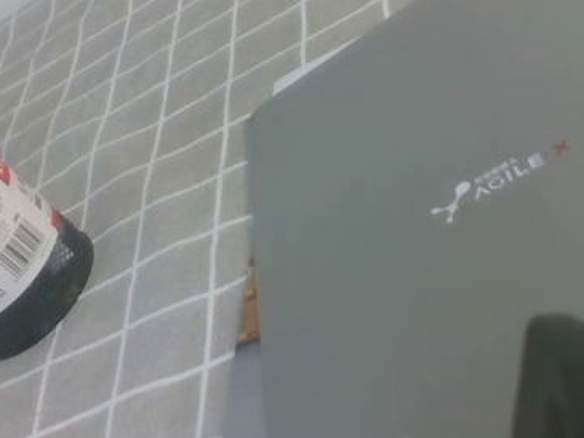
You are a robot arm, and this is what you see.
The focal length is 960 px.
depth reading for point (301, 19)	0.52 metres
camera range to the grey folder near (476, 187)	0.35 metres
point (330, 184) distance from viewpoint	0.40 metres
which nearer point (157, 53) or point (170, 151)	point (170, 151)
